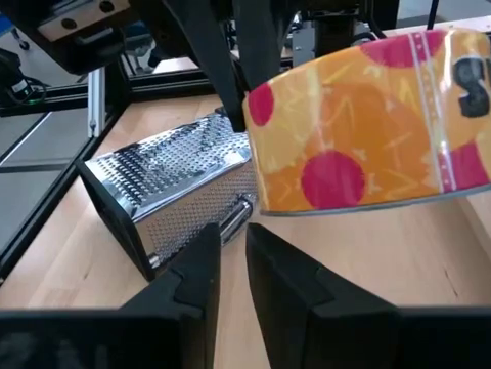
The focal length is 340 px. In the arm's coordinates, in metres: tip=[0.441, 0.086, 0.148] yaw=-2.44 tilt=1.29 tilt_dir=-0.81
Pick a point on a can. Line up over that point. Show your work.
Can: pixel (371, 122)
Where the gripper would land: below the image
Gap right in the image ≈ 0.032 m
Gap up in the image ≈ -0.015 m, after correcting for the viewing angle (in raw pixels, the point is above the landing spot)
Image right, in the arm's axes = (cos(yaw), sin(yaw)) = (cos(-2.44), sin(-2.44)) = (-0.764, -0.645)
Image up, in the arm's axes = (-sin(yaw), cos(yaw)) = (0.645, -0.764)
Move = gap right × image right + gap up × image up = 0.032 × (-0.764, -0.645) + (-0.015) × (0.645, -0.764) = (-0.034, -0.009) m
Target = tip + move = (0.441, 0.086) + (-0.034, -0.009) = (0.407, 0.077) m
Length of the move = √((-0.034)² + (-0.009)²) = 0.035 m
Already lined up (within 0.02 m)? 0.035 ≥ 0.02, so no
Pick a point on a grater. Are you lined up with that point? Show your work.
Grater: pixel (177, 185)
Where the gripper would land: below the image
Gap right in the image ≈ -0.055 m
Gap up in the image ≈ 0.153 m
Image right, in the arm's axes = (cos(yaw), sin(yaw)) = (cos(-2.44), sin(-2.44)) = (-0.764, -0.645)
Image up, in the arm's axes = (-sin(yaw), cos(yaw)) = (0.645, -0.764)
Move = gap right × image right + gap up × image up = -0.055 × (-0.764, -0.645) + 0.153 × (0.645, -0.764) = (0.141, -0.081) m
Target = tip + move = (0.441, 0.086) + (0.141, -0.081) = (0.582, 0.005) m
Length of the move = √(0.141² + (-0.081)²) = 0.163 m
Lined up (within 0.02 m)? 0.163 ≥ 0.02, so no
